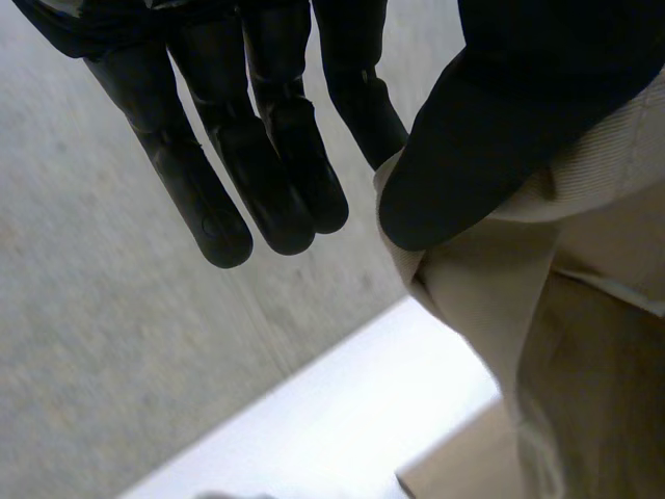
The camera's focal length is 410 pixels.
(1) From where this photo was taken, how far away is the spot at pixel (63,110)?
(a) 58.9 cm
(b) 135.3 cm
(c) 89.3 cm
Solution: a
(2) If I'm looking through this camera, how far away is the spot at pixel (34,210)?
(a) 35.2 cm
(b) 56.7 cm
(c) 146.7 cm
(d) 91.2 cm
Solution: b
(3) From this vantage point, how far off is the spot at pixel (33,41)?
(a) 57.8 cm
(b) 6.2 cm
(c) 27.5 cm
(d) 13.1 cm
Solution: a
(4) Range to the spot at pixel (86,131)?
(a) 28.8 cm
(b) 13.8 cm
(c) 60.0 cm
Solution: c
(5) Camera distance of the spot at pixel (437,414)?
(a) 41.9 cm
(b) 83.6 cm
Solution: a
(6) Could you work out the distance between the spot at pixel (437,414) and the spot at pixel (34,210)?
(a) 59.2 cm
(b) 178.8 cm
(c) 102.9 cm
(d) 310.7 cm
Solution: a
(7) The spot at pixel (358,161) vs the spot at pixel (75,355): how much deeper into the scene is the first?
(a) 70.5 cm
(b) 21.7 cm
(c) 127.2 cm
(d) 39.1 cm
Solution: b
